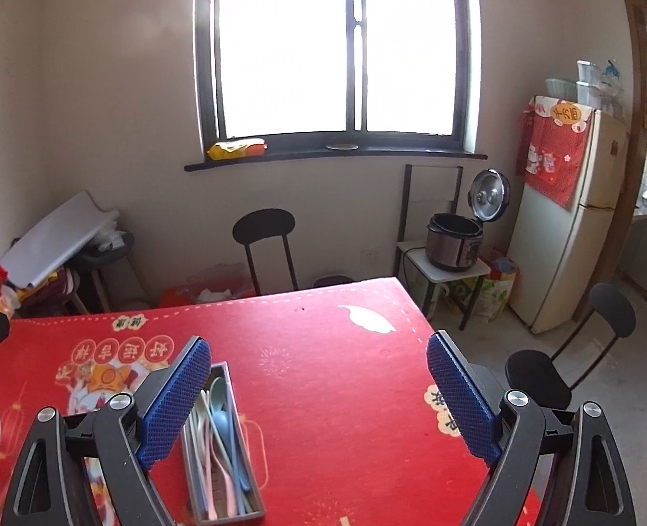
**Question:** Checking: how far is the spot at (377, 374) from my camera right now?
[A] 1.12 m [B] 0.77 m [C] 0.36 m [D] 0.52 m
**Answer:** [D]

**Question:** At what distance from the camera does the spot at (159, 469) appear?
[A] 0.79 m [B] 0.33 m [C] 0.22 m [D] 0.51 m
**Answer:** [B]

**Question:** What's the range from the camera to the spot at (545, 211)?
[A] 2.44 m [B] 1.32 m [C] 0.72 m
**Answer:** [B]

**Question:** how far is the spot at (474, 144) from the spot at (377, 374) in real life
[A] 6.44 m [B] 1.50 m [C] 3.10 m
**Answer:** [B]

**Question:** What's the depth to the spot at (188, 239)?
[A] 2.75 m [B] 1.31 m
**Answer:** [B]

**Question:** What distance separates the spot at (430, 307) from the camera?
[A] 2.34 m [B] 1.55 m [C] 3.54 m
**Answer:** [B]

